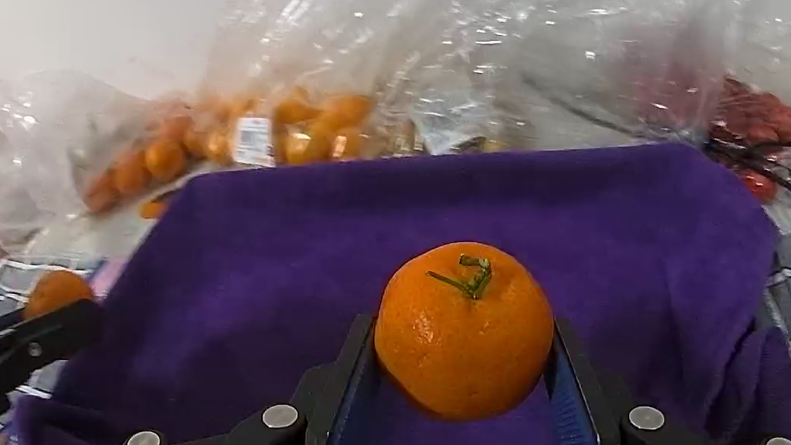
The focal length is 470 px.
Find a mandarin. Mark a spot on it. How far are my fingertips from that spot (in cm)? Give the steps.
Where the fingertips would meet: pixel (467, 339), depth ≈ 12.9 cm
Mandarin: pixel (464, 317), depth ≈ 9.6 cm
Forward = object depth − fingertip depth = 9.6 − 12.9 = -3.3 cm
Right of the fingertips ≈ -0.1 cm
Down from the fingertips ≈ -1.4 cm
Distance = √(forward² + right² + down²) = √((-3.3)² + (-0.1)² + (-1.4)²) = 3.6 cm
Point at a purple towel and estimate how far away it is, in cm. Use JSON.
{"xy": [646, 245], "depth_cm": 22.9}
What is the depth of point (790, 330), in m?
0.17
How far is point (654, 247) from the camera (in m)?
0.23
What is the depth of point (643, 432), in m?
0.07
